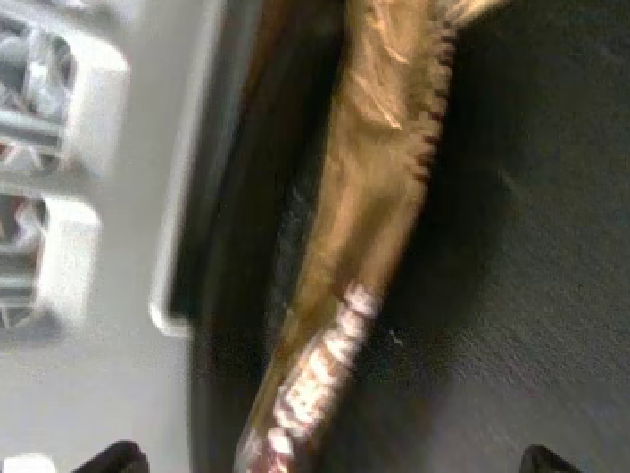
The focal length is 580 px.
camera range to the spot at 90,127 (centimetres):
14.8
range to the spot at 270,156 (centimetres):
17.5
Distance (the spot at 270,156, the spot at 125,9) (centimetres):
5.5
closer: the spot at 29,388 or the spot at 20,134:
spot at 29,388
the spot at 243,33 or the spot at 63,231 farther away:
spot at 243,33
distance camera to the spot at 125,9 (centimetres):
14.7
